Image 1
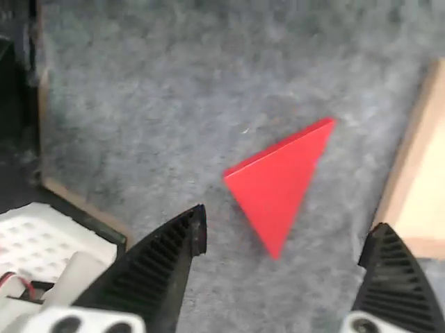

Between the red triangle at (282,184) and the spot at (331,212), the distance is 41 mm.
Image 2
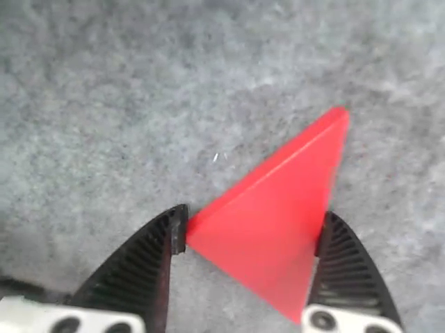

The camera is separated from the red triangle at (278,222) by 109 mm.
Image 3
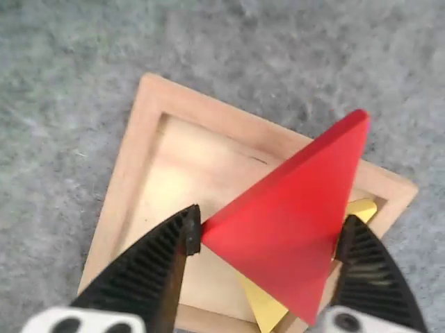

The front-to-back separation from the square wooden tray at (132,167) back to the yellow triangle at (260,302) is 37 mm.
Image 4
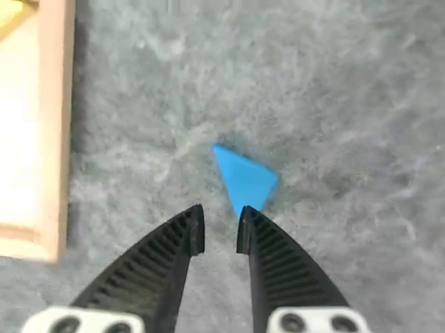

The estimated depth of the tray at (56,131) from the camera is 132 mm.
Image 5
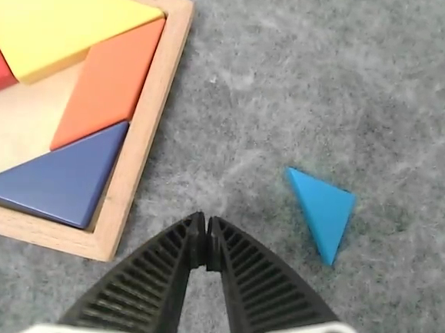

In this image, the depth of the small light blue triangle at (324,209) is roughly 158 mm.
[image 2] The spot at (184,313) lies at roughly 149 mm from the camera.
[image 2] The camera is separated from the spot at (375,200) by 114 mm.
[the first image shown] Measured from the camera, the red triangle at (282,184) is 184 mm away.
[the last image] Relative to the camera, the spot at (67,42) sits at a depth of 151 mm.
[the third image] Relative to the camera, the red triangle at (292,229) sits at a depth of 110 mm.
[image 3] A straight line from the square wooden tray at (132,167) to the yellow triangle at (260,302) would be 100 mm long.
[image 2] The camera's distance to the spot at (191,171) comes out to 111 mm.
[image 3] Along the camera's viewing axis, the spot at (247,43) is 117 mm out.
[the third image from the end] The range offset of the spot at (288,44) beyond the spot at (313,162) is 23 mm.
